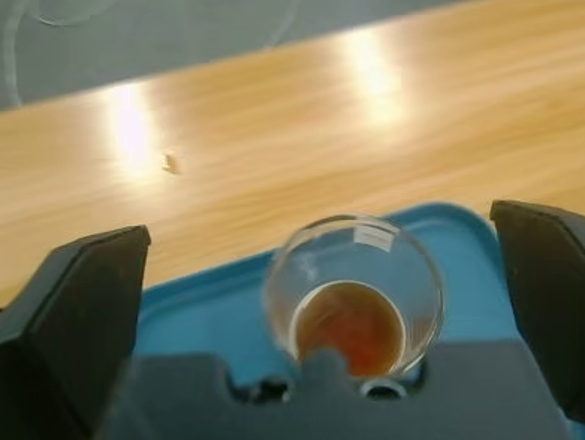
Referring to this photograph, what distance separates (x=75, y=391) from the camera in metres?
0.082

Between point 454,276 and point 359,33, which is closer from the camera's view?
point 454,276

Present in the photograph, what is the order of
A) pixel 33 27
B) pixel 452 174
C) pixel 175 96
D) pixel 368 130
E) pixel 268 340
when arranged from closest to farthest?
pixel 268 340
pixel 452 174
pixel 368 130
pixel 175 96
pixel 33 27

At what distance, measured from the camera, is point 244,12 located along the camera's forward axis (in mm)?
1624

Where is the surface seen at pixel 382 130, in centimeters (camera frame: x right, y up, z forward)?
(6.5, 6.3, 32.2)

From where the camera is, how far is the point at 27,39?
1635 millimetres

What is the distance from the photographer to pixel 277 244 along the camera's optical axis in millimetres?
282

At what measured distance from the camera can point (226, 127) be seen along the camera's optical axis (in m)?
0.334

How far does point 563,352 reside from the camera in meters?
0.083

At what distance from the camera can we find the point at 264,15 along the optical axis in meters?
1.607

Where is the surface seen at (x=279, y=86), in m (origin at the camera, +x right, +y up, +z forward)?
(-0.010, 0.101, 0.350)

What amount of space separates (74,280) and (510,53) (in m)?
0.368

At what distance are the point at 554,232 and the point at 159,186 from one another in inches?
10.54

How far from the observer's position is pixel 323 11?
1598 mm

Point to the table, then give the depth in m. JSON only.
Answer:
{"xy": [367, 74], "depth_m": 0.350}

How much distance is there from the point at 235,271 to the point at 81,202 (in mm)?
124

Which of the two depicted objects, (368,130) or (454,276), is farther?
(368,130)

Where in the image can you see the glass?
(353,298)

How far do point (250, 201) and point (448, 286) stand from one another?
138 millimetres
